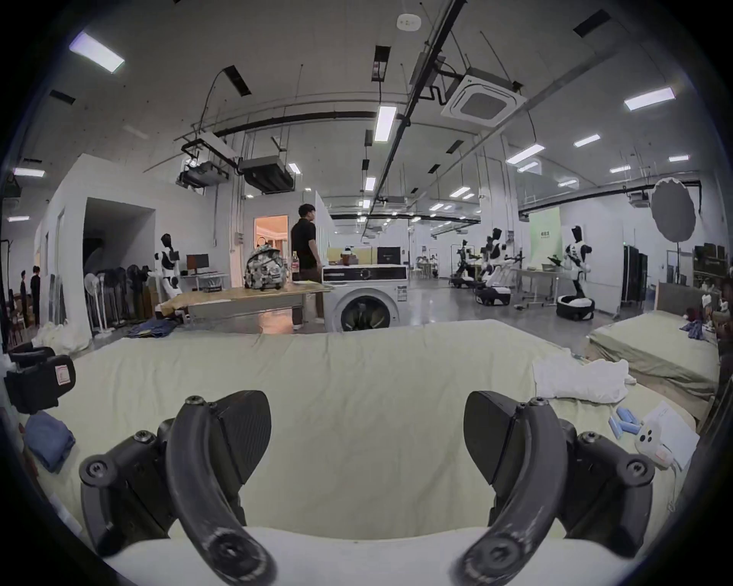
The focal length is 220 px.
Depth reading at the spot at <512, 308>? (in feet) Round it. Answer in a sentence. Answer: From where the picture was taken, the spot at <512, 308> is about 12 ft away.
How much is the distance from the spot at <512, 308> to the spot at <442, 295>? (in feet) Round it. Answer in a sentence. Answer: The spot at <512, 308> and the spot at <442, 295> are 7 ft apart.
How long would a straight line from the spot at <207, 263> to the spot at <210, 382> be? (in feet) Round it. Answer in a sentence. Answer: distance from the spot at <207, 263> to the spot at <210, 382> is roughly 19 ft
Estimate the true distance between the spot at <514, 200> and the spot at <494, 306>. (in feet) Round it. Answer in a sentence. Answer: As the crow flies, the spot at <514, 200> to the spot at <494, 306> is 14 ft.
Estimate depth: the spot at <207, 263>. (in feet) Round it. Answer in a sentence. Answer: The camera sees the spot at <207, 263> at a depth of 15 ft.
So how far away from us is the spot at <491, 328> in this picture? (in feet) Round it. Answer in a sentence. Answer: The depth of the spot at <491, 328> is 3 ft.
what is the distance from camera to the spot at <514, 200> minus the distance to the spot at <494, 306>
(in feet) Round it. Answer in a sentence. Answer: With the spot at <494, 306> set to zero depth, the spot at <514, 200> sits at 5 ft.
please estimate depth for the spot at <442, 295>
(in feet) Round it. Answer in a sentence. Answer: The image puts the spot at <442, 295> at a depth of 18 ft.
